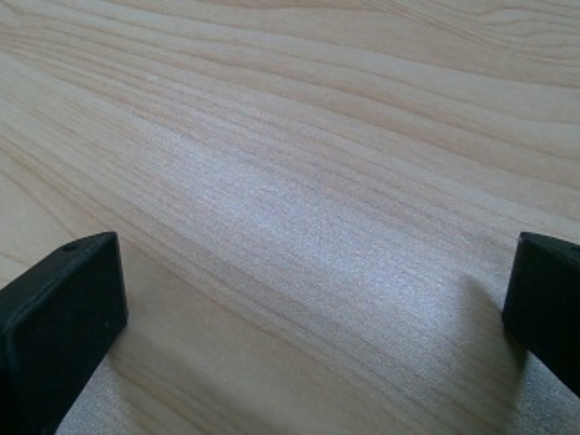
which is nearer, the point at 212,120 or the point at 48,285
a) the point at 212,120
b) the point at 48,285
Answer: b)
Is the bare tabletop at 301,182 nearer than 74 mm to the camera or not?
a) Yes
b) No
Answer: b)
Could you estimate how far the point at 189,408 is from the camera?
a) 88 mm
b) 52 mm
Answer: a)
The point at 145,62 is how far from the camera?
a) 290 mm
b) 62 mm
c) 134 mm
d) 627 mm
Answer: c)
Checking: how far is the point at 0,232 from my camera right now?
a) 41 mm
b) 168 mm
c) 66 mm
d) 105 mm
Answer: d)
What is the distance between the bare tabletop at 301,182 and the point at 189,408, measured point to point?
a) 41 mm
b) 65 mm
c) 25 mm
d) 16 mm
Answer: b)
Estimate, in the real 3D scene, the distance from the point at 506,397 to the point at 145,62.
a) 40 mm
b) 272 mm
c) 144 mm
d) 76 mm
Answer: c)
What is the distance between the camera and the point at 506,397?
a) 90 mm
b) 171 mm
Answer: a)
